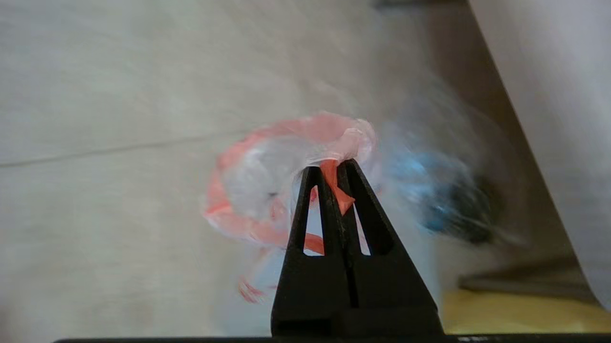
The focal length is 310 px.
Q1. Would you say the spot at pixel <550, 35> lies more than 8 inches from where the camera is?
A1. yes

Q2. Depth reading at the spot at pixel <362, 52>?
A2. around 29.0 inches

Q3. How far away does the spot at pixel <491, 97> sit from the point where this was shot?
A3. around 28.4 inches

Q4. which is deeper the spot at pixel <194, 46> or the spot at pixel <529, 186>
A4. the spot at pixel <194, 46>

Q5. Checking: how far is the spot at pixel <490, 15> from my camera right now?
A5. around 12.1 inches

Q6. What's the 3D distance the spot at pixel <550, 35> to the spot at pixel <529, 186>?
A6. around 15.9 inches

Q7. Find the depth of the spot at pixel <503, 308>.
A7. around 16.7 inches

